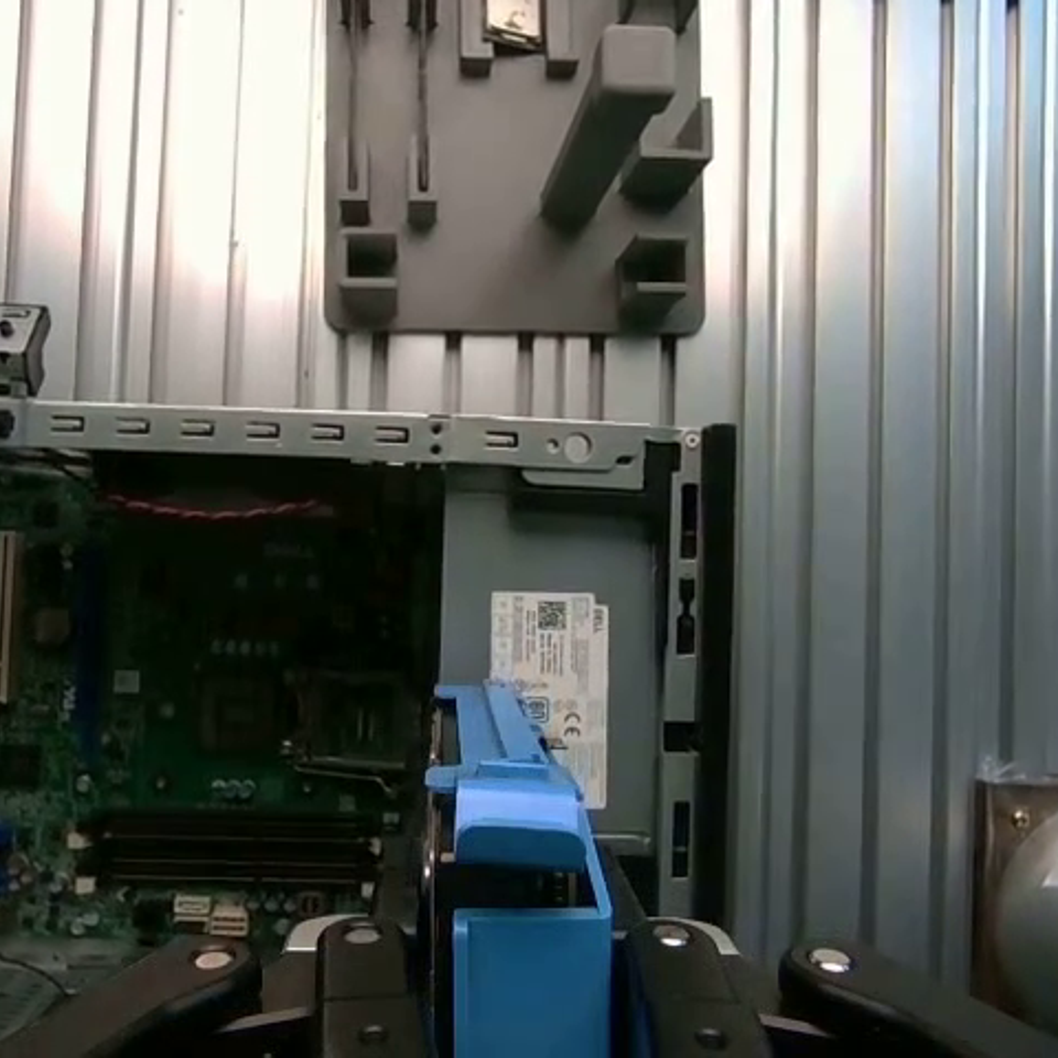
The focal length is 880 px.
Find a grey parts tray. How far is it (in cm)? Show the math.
Pixel: (549, 210)
Endpoints: (329, 167), (704, 167)
Size in the image = 704 - 329 = 375 px
Physical size ~ 19.4 cm
Depth = focal length * physical size / size in the image = 880 * 19.4 / 375 = 45.5 cm
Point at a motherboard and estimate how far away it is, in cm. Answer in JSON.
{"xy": [177, 721], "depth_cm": 44.2}
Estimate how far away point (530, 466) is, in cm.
30.1
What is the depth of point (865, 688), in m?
0.475
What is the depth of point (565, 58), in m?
0.466
